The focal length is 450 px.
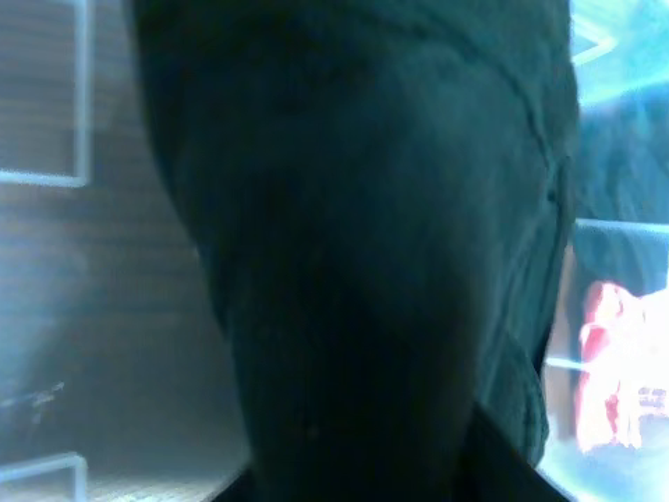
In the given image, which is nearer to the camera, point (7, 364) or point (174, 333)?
point (7, 364)

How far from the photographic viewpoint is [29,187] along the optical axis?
6.70 inches

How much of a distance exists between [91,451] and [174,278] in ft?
0.240

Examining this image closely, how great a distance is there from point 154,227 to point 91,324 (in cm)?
4.3

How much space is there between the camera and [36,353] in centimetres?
17.5

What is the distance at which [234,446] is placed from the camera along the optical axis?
21.2 centimetres

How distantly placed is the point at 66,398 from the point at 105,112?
0.109 m

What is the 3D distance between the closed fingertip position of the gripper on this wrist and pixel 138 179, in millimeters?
140

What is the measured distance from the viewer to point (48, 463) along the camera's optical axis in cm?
17.8

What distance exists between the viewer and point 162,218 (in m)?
0.192

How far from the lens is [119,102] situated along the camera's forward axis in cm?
18.2

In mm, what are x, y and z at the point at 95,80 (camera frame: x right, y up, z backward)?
(-89, 64, -177)

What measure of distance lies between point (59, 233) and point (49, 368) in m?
0.050

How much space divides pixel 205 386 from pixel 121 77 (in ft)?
0.431

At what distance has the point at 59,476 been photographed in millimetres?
179

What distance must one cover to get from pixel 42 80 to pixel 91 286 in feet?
0.249

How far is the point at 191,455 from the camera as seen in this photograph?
0.667ft

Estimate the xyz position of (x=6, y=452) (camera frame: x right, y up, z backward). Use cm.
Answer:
(-11.6, -7.2, -17.1)

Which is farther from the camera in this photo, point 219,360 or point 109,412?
point 219,360

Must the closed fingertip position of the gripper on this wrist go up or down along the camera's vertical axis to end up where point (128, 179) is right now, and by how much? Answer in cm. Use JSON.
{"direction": "up", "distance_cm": 6.2}

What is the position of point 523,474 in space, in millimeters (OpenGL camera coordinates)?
(26, -31, -60)

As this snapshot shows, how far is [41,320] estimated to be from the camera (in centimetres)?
17.5

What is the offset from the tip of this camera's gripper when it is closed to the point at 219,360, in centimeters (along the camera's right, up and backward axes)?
(-5.9, -1.5, -11.3)

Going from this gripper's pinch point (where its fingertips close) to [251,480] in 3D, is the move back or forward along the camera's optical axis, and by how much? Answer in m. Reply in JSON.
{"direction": "back", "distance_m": 0.029}

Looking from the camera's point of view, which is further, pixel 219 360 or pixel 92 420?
pixel 219 360
